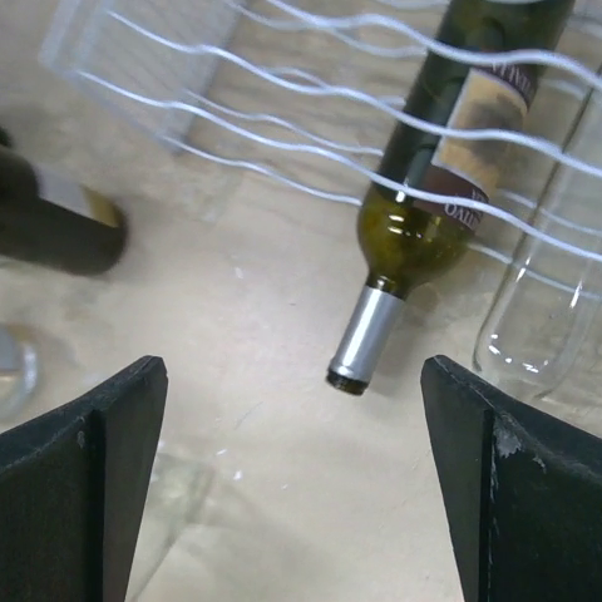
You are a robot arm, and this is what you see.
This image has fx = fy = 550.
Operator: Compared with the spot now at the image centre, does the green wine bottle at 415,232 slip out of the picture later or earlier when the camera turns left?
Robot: earlier
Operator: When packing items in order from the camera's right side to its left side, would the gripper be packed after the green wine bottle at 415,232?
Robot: yes
